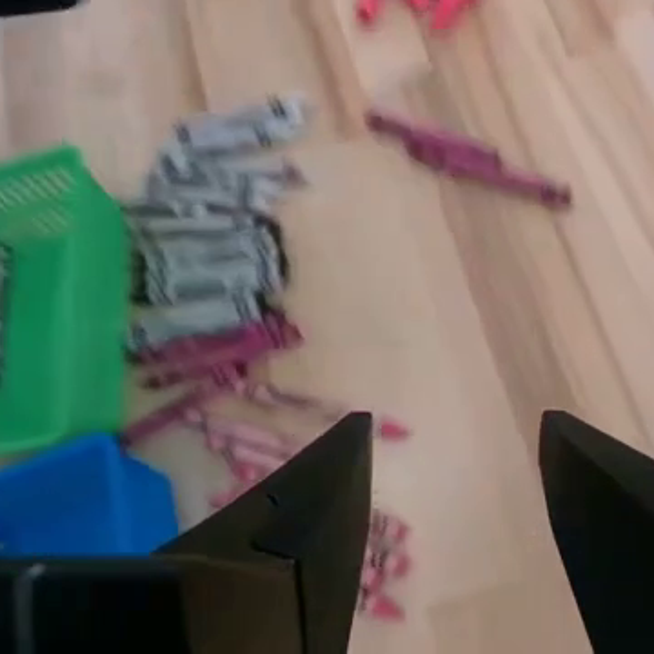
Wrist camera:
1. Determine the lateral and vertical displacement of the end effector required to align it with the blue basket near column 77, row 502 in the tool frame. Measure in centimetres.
17.1cm left and 12.4cm down should do it.
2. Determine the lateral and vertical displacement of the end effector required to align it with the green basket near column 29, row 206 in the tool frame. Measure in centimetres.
22.1cm left and 0.6cm up should do it.
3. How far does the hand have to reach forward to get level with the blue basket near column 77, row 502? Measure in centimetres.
Roughly 14.3cm ahead of the tips.
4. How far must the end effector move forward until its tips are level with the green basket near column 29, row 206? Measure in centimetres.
23.5cm along the approach axis.
